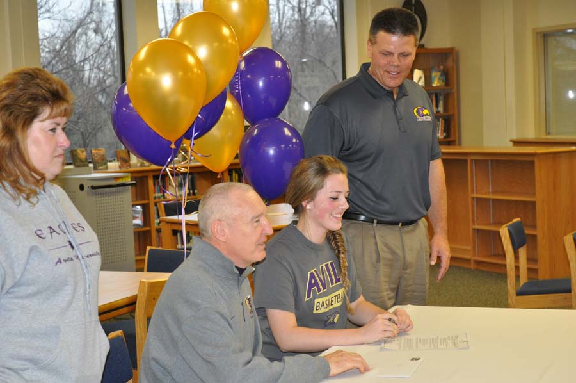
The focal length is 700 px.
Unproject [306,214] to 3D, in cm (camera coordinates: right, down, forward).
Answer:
(7, 9, 261)

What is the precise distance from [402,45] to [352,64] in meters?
7.69

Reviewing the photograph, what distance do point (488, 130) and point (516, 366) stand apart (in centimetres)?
909

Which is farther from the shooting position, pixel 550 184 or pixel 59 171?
pixel 550 184

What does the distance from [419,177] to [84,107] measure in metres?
6.45

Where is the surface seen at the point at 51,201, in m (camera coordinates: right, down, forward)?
(-0.60, 0.03, 1.77)

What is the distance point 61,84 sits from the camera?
68.7 inches

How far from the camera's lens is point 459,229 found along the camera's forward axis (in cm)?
731

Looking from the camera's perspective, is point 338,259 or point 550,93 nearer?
point 338,259

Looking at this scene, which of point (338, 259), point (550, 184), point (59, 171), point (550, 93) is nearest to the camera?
point (59, 171)

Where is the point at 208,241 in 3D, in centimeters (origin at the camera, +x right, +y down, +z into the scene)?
(-24, 15, 209)

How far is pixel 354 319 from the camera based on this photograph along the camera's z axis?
270cm

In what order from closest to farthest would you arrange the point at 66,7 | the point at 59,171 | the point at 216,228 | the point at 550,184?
the point at 59,171
the point at 216,228
the point at 550,184
the point at 66,7

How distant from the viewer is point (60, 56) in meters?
8.52

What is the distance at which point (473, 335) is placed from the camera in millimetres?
2273

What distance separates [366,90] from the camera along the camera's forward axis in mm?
3129

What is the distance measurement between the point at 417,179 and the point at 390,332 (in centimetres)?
103

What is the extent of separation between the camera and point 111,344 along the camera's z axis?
6.99 ft

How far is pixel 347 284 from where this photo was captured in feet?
8.66

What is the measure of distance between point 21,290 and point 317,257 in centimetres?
121

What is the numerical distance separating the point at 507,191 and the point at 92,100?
5.11 metres

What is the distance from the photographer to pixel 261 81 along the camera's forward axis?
347cm

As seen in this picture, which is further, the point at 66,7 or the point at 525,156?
the point at 66,7
